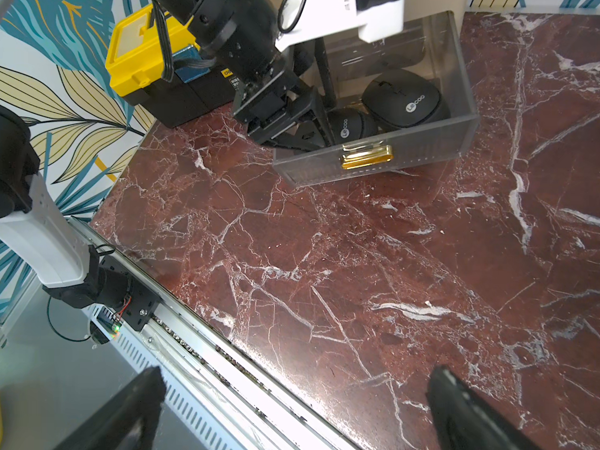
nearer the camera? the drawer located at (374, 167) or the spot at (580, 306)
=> The drawer located at (374, 167).
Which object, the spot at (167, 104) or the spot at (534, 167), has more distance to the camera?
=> The spot at (167, 104).
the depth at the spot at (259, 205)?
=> 53.1 centimetres.
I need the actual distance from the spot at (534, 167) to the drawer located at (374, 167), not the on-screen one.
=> 28.4 centimetres.
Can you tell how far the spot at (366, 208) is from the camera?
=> 46.0 centimetres.
